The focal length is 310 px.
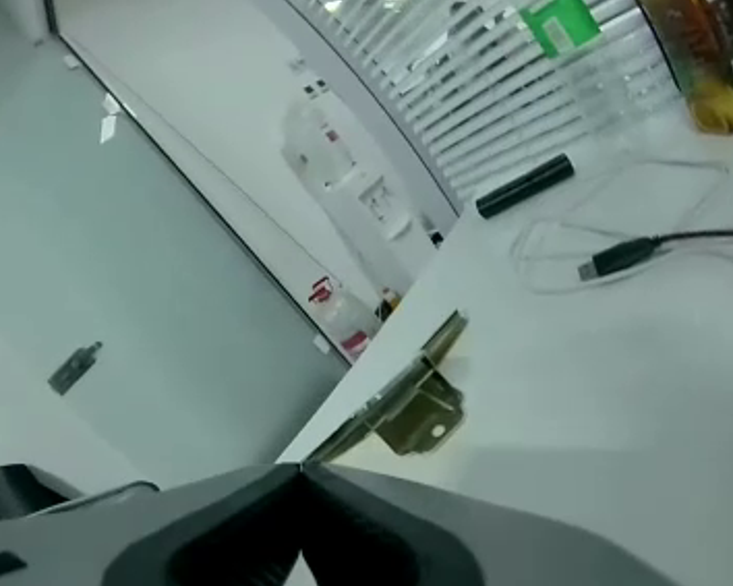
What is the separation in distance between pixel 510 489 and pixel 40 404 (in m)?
1.418

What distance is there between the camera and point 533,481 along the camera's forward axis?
132 millimetres

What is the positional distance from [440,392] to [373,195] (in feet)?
5.579

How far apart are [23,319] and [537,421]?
1329mm

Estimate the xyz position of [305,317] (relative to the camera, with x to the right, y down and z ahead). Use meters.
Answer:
(-0.276, 0.113, 1.407)

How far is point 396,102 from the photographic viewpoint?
49.9 centimetres

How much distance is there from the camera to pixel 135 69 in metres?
1.283

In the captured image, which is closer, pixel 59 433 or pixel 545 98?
pixel 545 98

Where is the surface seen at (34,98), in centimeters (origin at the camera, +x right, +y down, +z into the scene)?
(-130.1, -86.0, 72.6)

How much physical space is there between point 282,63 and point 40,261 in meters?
2.009

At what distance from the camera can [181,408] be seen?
38.61 inches

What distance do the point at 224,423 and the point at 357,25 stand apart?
1.275 metres

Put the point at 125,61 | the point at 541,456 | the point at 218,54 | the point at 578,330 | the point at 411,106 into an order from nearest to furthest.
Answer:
1. the point at 541,456
2. the point at 578,330
3. the point at 411,106
4. the point at 125,61
5. the point at 218,54

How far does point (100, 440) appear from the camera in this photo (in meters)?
0.787

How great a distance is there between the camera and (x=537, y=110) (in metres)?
0.398

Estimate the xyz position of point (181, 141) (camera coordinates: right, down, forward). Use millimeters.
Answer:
(-959, -843, 1411)

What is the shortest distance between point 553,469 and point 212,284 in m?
1.236

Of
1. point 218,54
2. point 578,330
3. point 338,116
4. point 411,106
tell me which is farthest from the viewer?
point 338,116

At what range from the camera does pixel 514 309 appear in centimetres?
23.6

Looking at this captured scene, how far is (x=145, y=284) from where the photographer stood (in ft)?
3.183

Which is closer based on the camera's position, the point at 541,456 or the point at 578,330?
the point at 541,456

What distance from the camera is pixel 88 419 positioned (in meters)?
0.751

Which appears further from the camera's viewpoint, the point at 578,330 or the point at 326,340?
the point at 326,340
